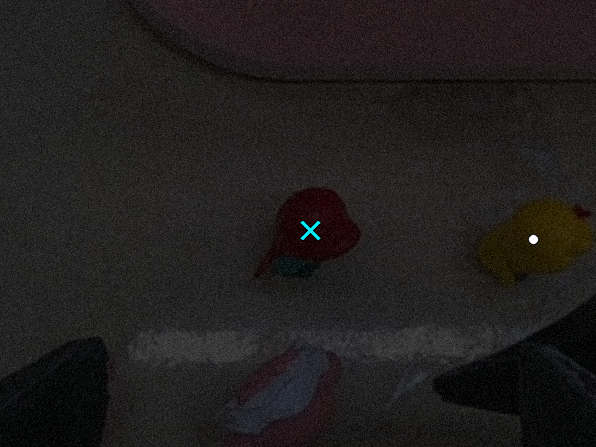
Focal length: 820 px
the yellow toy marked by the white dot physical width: 3.5 cm
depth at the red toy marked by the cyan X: 35.0 cm
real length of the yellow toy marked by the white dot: 5.8 cm
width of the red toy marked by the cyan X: 3.2 cm
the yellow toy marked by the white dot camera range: 38.5 cm
